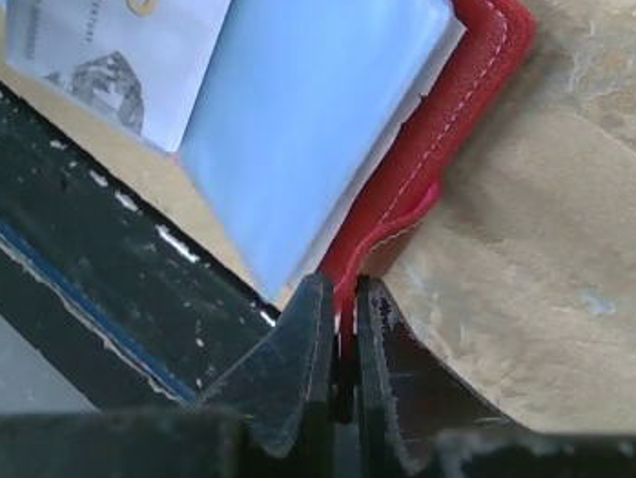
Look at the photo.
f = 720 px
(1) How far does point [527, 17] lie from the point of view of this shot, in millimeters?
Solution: 134 millimeters.
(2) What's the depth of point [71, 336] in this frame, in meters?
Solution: 0.291 meters.
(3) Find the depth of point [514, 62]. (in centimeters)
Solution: 13.7 centimeters.
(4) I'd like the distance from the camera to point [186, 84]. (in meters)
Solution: 0.183 meters.
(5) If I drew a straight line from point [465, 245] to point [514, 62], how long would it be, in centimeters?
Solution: 4.9 centimeters.
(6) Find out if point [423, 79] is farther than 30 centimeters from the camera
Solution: No.
